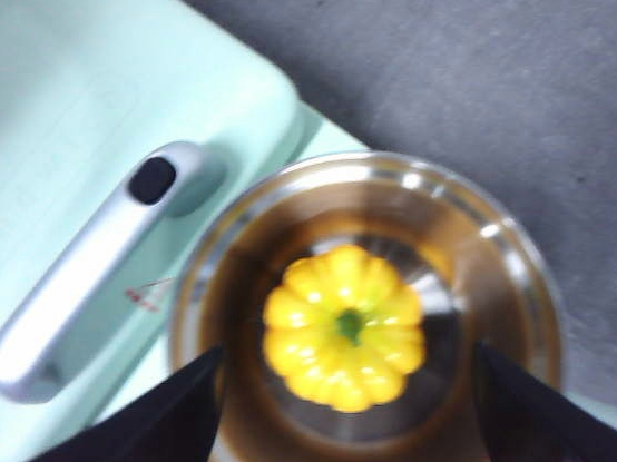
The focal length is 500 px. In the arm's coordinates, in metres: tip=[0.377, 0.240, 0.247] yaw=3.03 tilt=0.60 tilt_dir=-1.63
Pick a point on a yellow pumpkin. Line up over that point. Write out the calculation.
Yellow pumpkin: at (343, 327)
Where the gripper would land: (354, 359)
Gap right in the picture ≈ -0.006 m
Gap up in the picture ≈ 0.014 m
Picture right, in the arm's axes = (cos(yaw), sin(yaw)) = (cos(3.03), sin(3.03)) = (-0.994, 0.111)
Picture up, in the arm's axes = (-sin(yaw), cos(yaw)) = (-0.111, -0.994)
Move = gap right · picture right + gap up · picture up = -0.006 · (-0.994, 0.111) + 0.014 · (-0.111, -0.994) = (0.004, -0.015) m
Target = tip + move = (0.377, 0.240) + (0.004, -0.015) = (0.381, 0.225) m
Distance to move = √(0.004² + (-0.015)²) = 0.016 m
Already lined up (within 0.02 m)? 0.016 < 0.02, so yes
